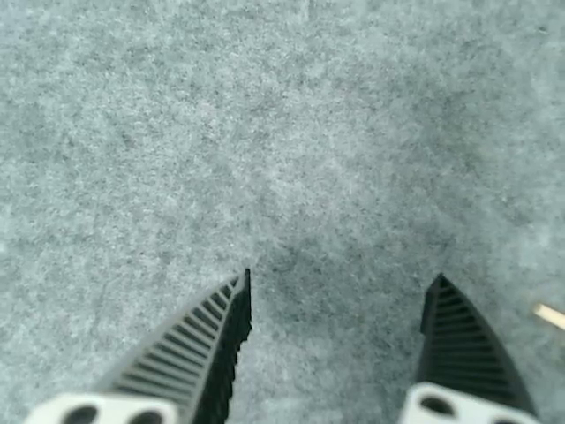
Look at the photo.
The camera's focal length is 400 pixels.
[request] what depth is the spot at (476, 257) at
Answer in cm. Round it. Use a full sentence.
[reply] Looking through the camera, the spot at (476, 257) is about 15 centimetres away.
[request] Range to the spot at (285, 220)? Answer in cm. Round it. Use a full sentence.
[reply] The spot at (285, 220) sits 15 centimetres from the camera.
[request] What's the distance from my viewpoint to the spot at (398, 327)? Answer in cm. Round it. Use a full sentence.
[reply] In camera coordinates, the spot at (398, 327) has a depth of 15 centimetres.
[request] Using depth, how far is the spot at (92, 181) from the spot at (476, 257)? Answer in cm. Round it. Use a full sentence.
[reply] A straight line from the spot at (92, 181) to the spot at (476, 257) would be 15 centimetres long.
[request] Looking at this photo, what's the depth of the spot at (157, 282)? Answer in cm. Round it. Use a full sentence.
[reply] In this image, the depth of the spot at (157, 282) is roughly 15 centimetres.
